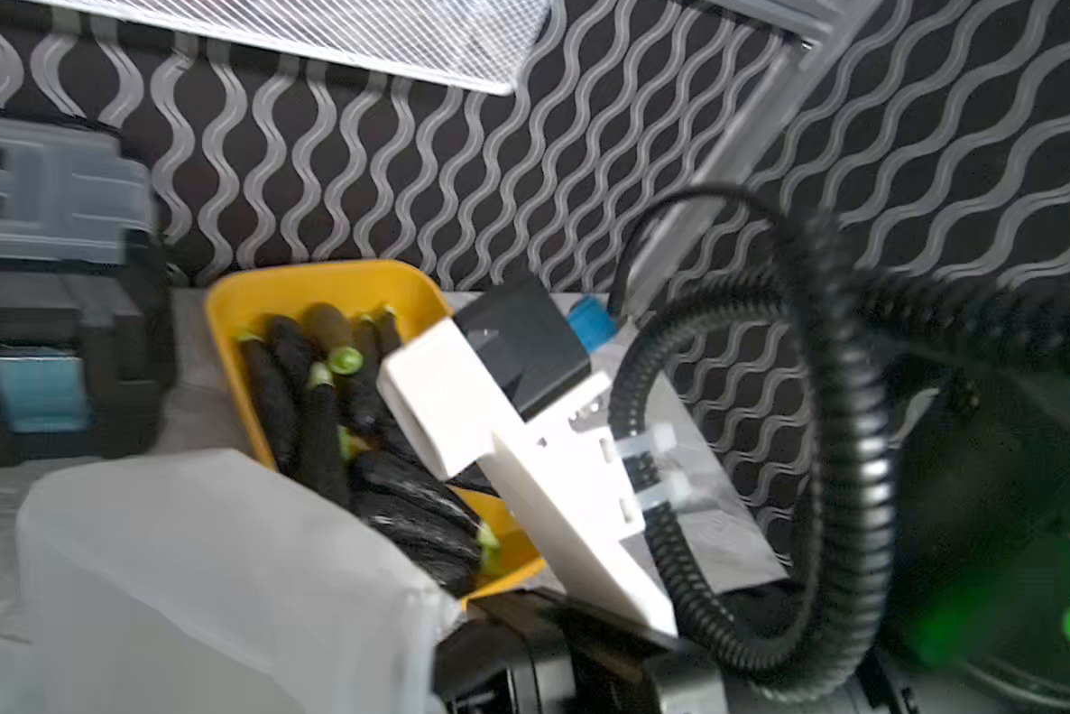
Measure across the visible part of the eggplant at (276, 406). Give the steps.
Actual size ≈ 12.5 cm
Edges: (249, 334), (295, 456)
Apparent size = √((295 - 249)² + (456 - 334)²) = 130 px
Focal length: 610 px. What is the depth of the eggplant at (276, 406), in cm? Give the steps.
Distance = focal length · actual size / apparent size = 610 · 12.5 / 130 = 58.7 cm
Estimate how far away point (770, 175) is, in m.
0.76
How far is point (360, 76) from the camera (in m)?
0.56
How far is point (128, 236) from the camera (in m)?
0.39
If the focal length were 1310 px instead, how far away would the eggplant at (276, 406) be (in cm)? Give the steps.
Distance = focal length · actual size / apparent size = 1310 · 12.5 / 130 = 126.0 cm
